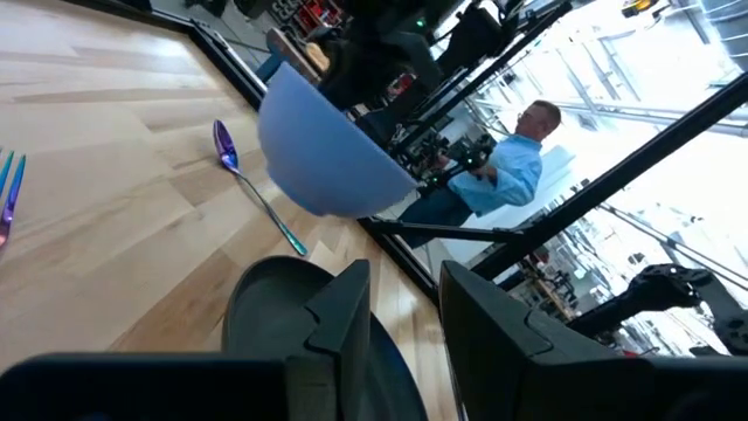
### How far left or right should I steer the arm to line up with the black plate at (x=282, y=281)?
10.7 cm left

### In the wrist-mounted camera's frame, is an up or a down shift needed to point at the black plate?
down

### Which is closer to the manipulator's fingertips, the bowl at (x=333, y=171) or the spoon?
the bowl

### How much approach distance remains between the fingertips and the black plate?
24.3 cm

